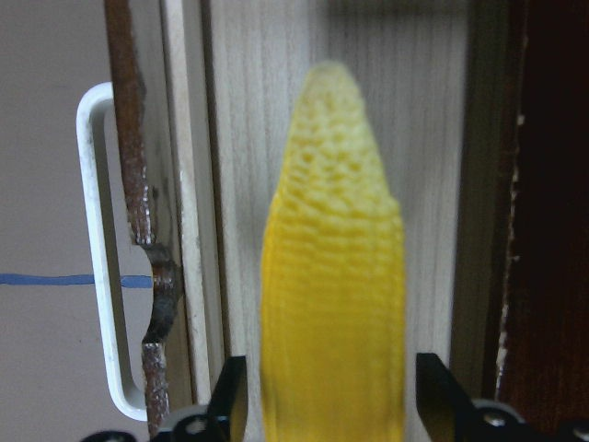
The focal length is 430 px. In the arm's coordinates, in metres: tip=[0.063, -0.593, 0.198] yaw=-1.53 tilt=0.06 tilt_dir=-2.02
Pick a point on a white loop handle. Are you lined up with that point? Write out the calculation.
White loop handle: pixel (98, 258)
Going straight down, the gripper lands at: (330, 375)
Error right in the picture ≈ -0.104 m
Error up in the picture ≈ 0.036 m
Picture right, in the arm's axes = (cos(yaw), sin(yaw)) = (cos(-1.53), sin(-1.53)) = (0.041, -0.999)
Picture up, in the arm's axes = (-sin(yaw), cos(yaw)) = (0.999, 0.041)
Move = error right × picture right + error up × picture up = -0.104 × (0.041, -0.999) + 0.036 × (0.999, 0.041) = (0.032, 0.105) m
New position = tip + move = (0.063, -0.593) + (0.032, 0.105) = (0.095, -0.488) m
Length of the move = √(0.032² + 0.105²) = 0.110 m
Lined up (within 0.02 m)? 0.110 ≥ 0.02, so no
